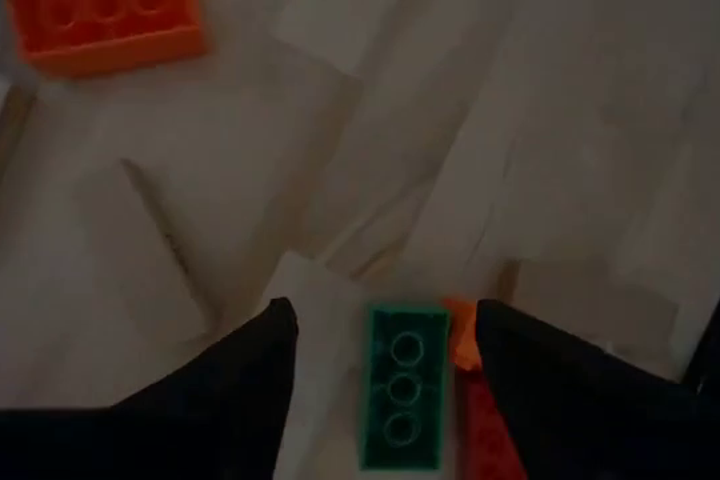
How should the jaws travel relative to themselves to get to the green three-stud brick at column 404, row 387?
11 millimeters right / 58 millimeters down / 46 millimeters forward

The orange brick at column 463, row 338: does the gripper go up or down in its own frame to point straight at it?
Down

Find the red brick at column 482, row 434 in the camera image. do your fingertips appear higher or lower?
Higher

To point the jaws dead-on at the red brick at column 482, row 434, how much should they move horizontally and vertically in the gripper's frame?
42 millimeters right / 75 millimeters down

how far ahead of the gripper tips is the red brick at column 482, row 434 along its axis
39 millimeters

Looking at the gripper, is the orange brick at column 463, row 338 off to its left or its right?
Right

